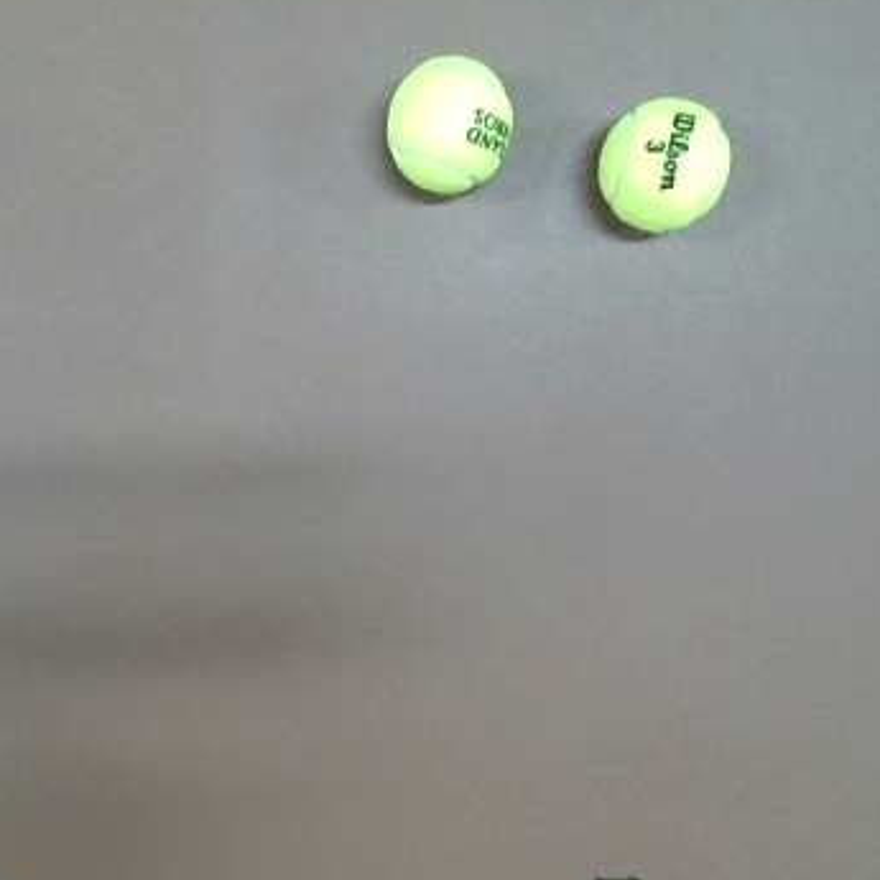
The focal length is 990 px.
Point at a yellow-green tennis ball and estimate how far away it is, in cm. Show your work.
Pixel: (664, 154)
Opposite edges: (665, 98), (665, 233)
Span in the image = 233 - 98 = 135 px
Actual span ≈ 6.8 cm
Distance from the camera = focal length · actual span / span in the image = 990 · 6.8 / 135 = 49.9 cm
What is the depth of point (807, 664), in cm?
62.6
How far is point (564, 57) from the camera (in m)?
0.553
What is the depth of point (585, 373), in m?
0.590
